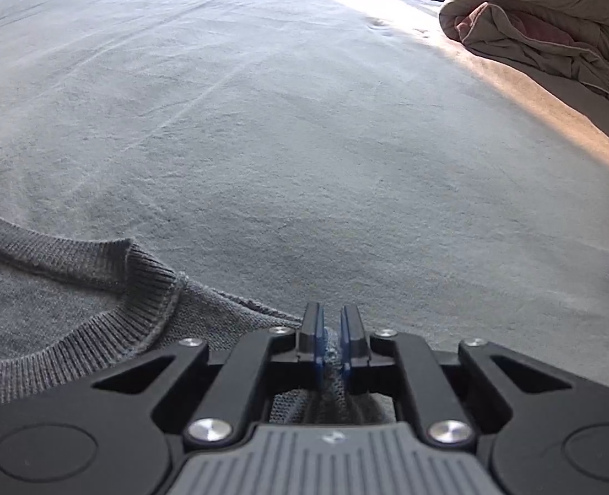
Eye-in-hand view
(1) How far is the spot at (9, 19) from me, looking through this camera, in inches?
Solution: About 21.9 inches from the camera.
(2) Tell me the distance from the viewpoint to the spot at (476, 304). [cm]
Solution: Close to 18.5 centimetres.
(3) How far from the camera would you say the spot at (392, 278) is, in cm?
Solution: Its depth is about 19.3 centimetres.
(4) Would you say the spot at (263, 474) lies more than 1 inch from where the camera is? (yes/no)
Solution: Yes
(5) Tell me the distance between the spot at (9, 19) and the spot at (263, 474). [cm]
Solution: About 90.4 centimetres, straight-line.
